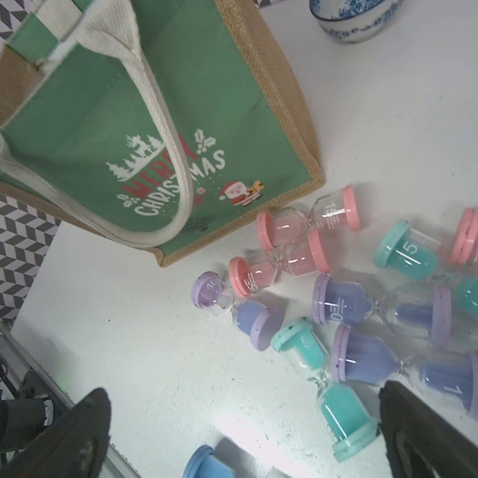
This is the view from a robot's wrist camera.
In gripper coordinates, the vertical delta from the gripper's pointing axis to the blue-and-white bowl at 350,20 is 177 millimeters up.
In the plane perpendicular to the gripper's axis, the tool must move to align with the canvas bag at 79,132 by 108 millimeters to the left and 73 millimeters up.
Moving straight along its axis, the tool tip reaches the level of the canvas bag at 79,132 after 142 millimeters.
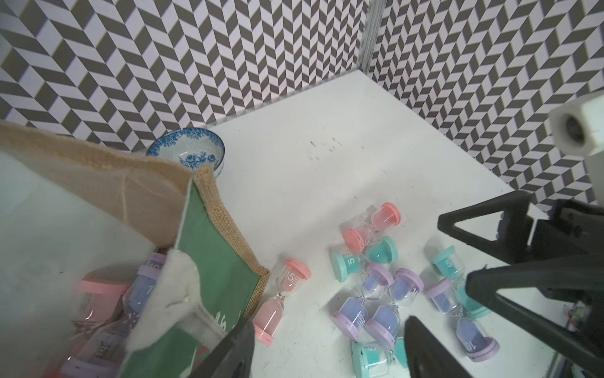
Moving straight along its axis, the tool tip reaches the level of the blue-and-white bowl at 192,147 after 355 millimeters.
